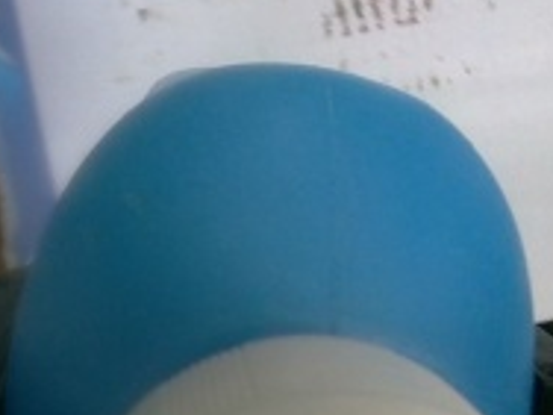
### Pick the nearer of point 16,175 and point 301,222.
Point 301,222

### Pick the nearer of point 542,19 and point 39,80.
Point 39,80

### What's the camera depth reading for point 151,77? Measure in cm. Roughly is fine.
41 cm

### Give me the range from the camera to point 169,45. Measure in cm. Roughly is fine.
41 cm

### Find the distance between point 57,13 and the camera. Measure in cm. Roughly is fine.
39 cm

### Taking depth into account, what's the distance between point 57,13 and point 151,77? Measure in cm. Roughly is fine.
7 cm

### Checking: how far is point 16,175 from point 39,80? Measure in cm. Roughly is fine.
12 cm

